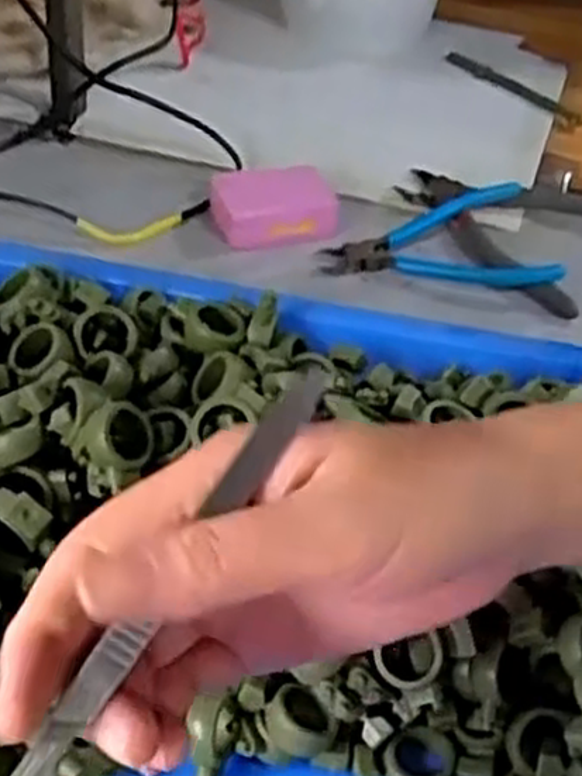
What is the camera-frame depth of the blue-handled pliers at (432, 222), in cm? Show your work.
Opposite edges: (324, 262), (563, 277)
Real size across the line of sight ≈ 15.9 cm
Apparent size = √((563 − 324)² + (277 − 262)²) = 239 px
Focal length ≈ 1010 px
Distance = focal length × real size ÷ apparent size = 1010 × 15.9 ÷ 239 = 67.2 cm
